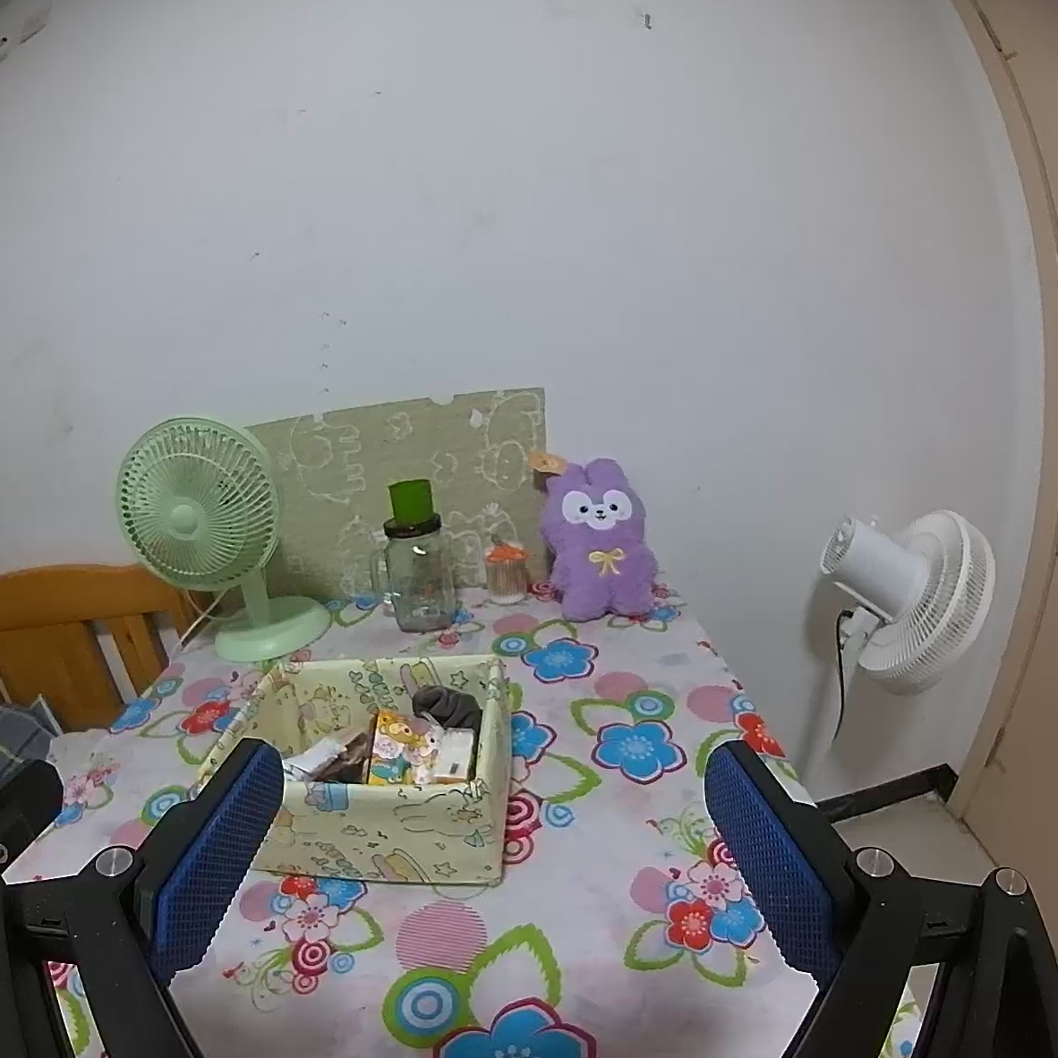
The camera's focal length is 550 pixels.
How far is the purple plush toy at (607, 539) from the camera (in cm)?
71.0
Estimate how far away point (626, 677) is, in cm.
55.7
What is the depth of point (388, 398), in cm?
72.5
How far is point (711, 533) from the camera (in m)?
0.799
